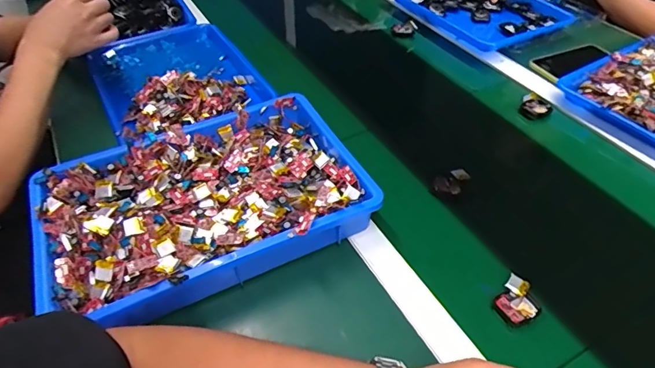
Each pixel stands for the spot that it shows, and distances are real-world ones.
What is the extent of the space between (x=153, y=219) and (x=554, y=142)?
601mm

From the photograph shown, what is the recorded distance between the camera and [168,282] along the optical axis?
43.4 cm

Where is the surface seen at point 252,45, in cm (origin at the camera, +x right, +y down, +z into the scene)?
(-23.9, -44.2, 143.0)

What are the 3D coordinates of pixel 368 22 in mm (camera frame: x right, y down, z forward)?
(113, -444, 1229)

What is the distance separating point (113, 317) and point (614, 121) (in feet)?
2.28

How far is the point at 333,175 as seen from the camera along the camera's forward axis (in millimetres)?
556

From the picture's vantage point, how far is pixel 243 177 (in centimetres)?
56.4

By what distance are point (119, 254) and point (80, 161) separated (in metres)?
0.16

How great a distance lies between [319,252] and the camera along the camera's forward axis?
532mm

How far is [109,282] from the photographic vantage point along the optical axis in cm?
46.4

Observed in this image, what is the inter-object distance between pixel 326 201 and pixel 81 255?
269 mm

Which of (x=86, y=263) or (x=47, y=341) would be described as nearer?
(x=47, y=341)

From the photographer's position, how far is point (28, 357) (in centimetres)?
36.0

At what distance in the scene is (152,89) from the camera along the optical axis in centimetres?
71.8

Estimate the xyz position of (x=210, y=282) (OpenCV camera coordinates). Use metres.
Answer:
(-0.122, 0.102, 0.465)

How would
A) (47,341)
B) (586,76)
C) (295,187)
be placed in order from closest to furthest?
(47,341) < (295,187) < (586,76)

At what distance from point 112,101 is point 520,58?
0.74 meters

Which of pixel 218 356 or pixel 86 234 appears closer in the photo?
pixel 218 356

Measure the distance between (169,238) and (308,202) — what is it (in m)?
0.16

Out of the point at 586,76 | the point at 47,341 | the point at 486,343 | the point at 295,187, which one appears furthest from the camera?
the point at 586,76

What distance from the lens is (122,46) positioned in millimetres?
833

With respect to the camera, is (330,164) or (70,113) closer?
(330,164)

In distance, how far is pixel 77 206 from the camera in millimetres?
510
